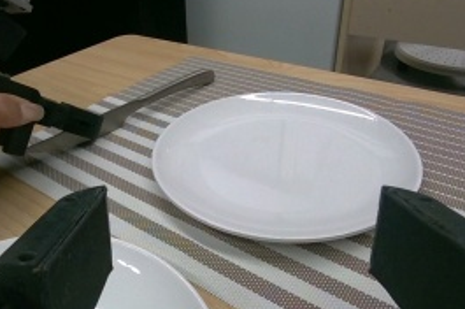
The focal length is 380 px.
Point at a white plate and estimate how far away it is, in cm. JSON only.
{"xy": [276, 162], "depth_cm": 31.0}
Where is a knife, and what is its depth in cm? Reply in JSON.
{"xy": [67, 139], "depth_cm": 35.6}
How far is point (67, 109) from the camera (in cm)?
31.5
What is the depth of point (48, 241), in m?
0.072
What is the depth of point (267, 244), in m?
0.243
